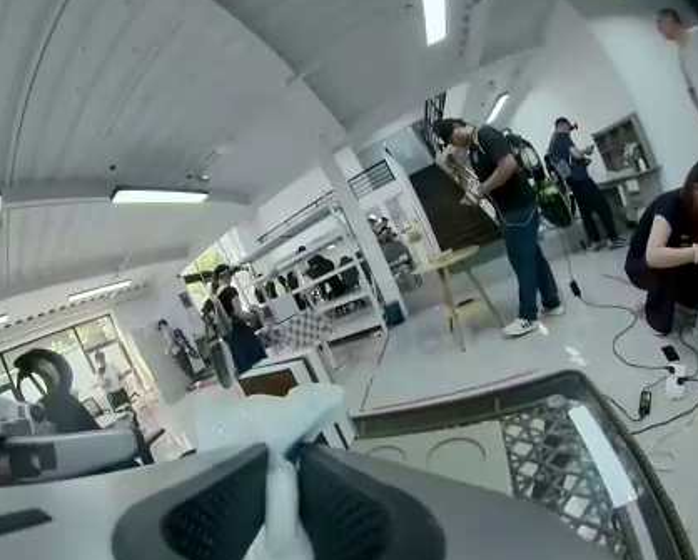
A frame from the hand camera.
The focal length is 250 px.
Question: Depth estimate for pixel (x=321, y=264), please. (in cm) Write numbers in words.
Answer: Four hundred two centimetres

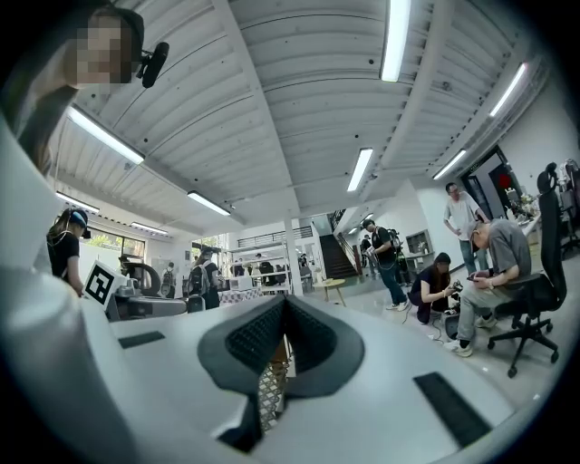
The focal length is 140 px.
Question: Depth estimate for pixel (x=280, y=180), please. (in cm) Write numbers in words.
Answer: Two hundred seventy-nine centimetres

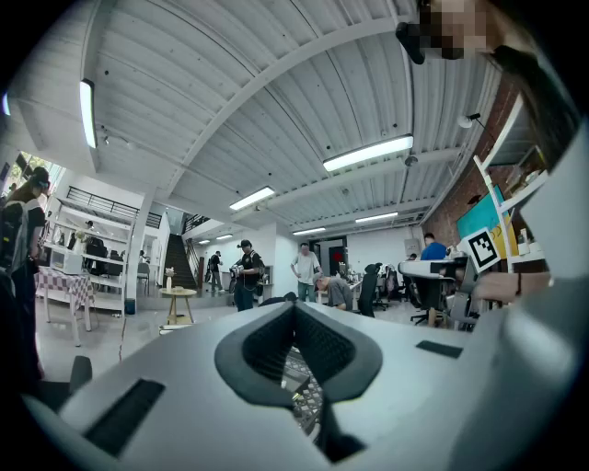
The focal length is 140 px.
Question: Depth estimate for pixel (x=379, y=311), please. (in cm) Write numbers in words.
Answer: Three hundred four centimetres

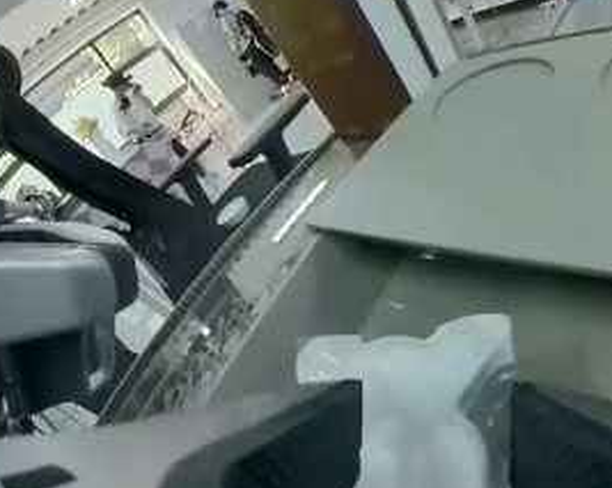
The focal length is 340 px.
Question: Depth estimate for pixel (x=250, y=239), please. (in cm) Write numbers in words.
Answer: Thirty-eight centimetres

